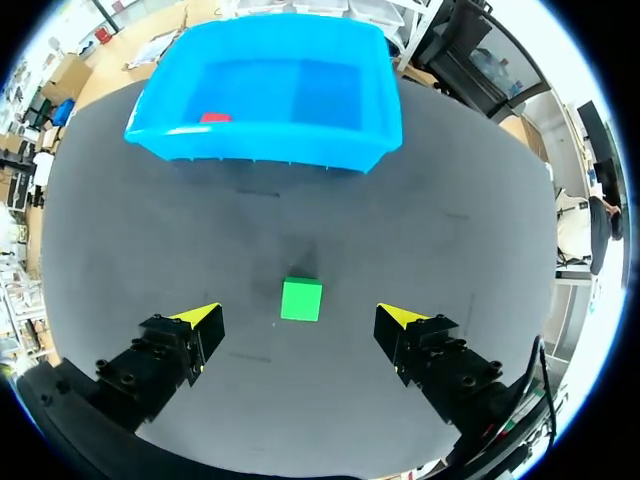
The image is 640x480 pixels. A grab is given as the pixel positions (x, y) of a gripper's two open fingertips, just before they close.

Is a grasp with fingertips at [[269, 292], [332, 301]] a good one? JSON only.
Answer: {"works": true}

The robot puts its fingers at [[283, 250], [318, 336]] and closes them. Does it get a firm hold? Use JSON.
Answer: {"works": true}

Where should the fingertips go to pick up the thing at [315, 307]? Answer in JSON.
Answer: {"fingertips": [[271, 293], [330, 296]]}

